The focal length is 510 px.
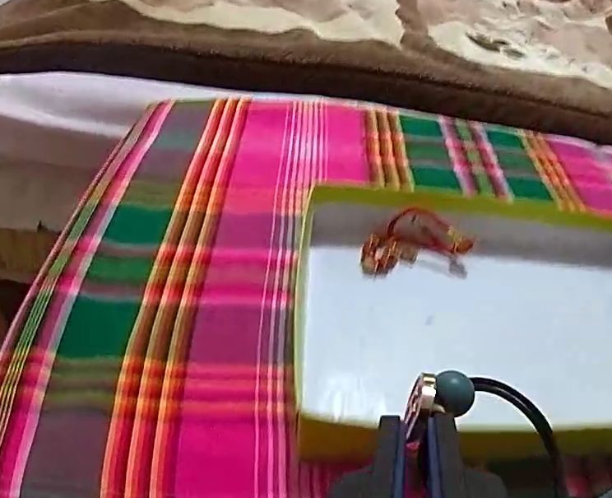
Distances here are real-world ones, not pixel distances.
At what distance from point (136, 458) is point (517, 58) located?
36.26 inches

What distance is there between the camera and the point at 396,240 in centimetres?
28.9

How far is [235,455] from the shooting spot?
189 millimetres

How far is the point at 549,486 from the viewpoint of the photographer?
180mm

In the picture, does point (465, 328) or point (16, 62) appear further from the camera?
point (16, 62)

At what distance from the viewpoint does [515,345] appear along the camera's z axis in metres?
0.24

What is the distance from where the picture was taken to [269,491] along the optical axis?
178 mm

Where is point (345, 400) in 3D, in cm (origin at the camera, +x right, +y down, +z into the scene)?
(1.6, 6.5, 21.1)

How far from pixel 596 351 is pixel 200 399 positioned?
20.4 cm

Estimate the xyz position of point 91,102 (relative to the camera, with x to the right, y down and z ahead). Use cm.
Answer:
(-23.7, -15.9, 50.0)

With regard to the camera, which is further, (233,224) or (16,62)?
(16,62)

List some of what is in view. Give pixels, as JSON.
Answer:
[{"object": "black cord bracelet", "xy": [454, 394]}]

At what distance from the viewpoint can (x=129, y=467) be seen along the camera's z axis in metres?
0.18

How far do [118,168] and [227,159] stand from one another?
7.8cm

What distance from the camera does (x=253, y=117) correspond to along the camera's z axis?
39.7 centimetres

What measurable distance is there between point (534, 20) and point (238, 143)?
1.09 m

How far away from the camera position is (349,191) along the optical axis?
28.3 cm

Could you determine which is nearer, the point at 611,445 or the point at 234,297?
the point at 611,445
